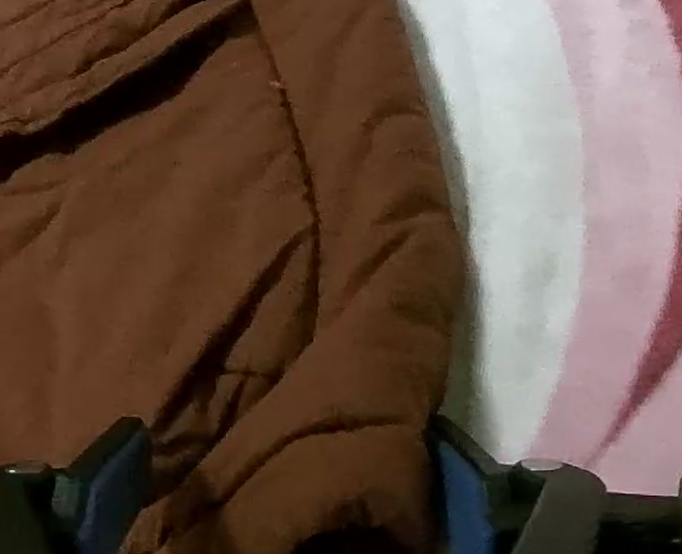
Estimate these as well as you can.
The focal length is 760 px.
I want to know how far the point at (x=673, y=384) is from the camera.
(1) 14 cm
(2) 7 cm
1
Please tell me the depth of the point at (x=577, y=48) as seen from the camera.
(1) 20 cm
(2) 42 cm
1
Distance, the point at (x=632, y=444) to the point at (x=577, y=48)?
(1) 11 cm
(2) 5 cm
1
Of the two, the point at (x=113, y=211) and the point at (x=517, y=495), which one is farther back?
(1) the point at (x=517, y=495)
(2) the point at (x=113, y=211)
2
